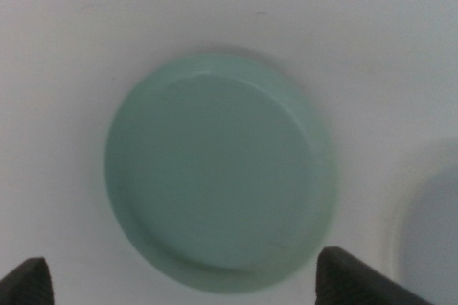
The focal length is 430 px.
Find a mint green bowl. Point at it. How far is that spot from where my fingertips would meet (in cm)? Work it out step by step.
Where the fingertips would meet: pixel (187, 285), depth ≈ 11.9 cm
Mint green bowl: pixel (221, 166), depth ≈ 35.7 cm
Ahead = object depth − fingertip depth = 35.7 − 11.9 = 23.8 cm
Right of the fingertips ≈ 3.6 cm
Down from the fingertips ≈ -3.6 cm
Straight-line distance = √(ahead² + right² + down²) = √(23.8² + 3.6² + (-3.6)²) = 24.3 cm
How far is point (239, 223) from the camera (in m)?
0.348
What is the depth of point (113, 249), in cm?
32.4
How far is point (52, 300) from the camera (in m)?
0.120
